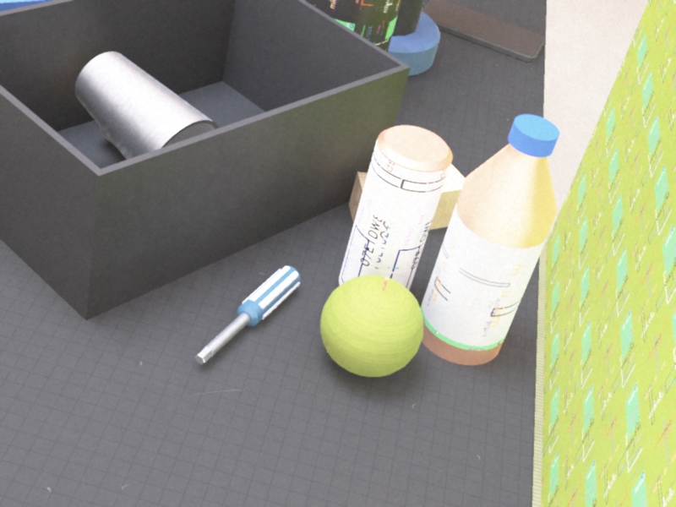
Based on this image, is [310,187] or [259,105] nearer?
[310,187]

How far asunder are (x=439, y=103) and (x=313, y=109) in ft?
1.017

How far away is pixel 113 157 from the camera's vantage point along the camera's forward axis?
86.0cm

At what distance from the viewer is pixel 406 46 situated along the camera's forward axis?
1057 millimetres

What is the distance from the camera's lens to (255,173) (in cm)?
76.2

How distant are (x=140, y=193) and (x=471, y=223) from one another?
216 millimetres

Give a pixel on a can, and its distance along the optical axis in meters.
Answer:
[397, 204], 0.720 meters

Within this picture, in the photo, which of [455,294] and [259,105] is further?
[259,105]

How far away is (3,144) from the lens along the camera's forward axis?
2.322ft

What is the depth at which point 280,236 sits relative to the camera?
2.724 ft

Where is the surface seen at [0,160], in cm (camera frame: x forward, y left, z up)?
(71.8, 22.9, 6.3)

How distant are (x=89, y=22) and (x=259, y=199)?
202mm

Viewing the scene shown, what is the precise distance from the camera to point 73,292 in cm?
71.1

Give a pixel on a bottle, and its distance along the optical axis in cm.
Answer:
(492,247), 69.4 cm

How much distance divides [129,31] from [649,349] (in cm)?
87.4

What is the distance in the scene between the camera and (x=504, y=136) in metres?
1.029

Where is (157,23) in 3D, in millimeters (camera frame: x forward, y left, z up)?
(886, 151, 193)

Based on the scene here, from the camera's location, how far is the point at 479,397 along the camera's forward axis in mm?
735

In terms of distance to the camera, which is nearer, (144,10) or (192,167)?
(192,167)
